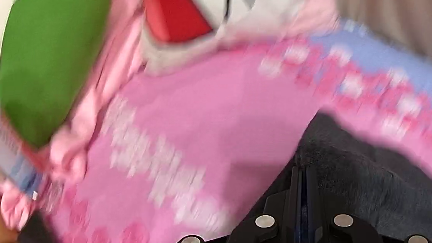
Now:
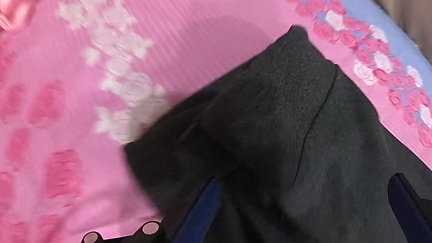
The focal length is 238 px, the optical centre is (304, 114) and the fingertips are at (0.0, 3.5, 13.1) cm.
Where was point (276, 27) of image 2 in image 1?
[302, 122]
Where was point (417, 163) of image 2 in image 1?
out of view
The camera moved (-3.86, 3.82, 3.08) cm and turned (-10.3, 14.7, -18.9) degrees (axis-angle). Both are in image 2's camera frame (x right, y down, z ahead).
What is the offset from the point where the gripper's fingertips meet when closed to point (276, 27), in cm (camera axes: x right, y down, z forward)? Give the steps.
Same point in image 1: (302, 122)
Lens distortion: too large to triangulate
Estimated depth ≈ 24.0 cm
Right of the camera ≈ -3.0 cm
Down from the camera ≈ -9.2 cm
From the fingertips = (right, down, depth) − fingertips = (-3.0, -9.2, 24.0) − (0.0, 3.5, 13.1) = (-3.0, -12.7, 10.9) cm
Between the fingers? no
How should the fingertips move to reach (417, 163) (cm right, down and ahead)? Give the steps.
Same point in image 1: out of view, so can't triangulate
Estimated depth ≈ 24.9 cm
Right of the camera ≈ 13.0 cm
Down from the camera ≈ 5.7 cm
From the fingertips = (right, down, depth) − fingertips = (13.0, 5.7, 24.9) − (0.0, 3.5, 13.1) = (13.0, 2.2, 11.8) cm
Between the fingers? no
